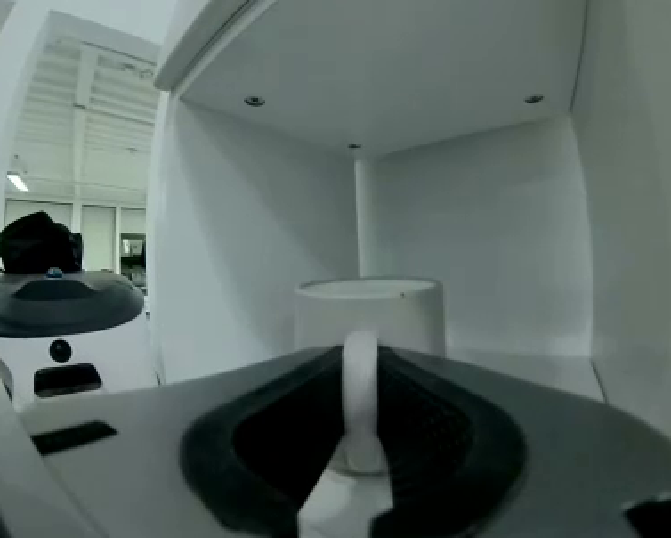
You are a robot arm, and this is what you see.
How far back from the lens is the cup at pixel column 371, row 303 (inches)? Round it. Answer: 5 in.
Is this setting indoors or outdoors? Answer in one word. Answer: Indoors
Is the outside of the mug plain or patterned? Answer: Plain, no visible pattern
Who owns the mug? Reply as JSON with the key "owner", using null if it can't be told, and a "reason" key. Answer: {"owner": null, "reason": "The photo does not show who owns the mug."}
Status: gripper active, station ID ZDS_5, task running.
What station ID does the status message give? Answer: ZDS_5
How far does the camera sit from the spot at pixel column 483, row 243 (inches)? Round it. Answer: 10 in.
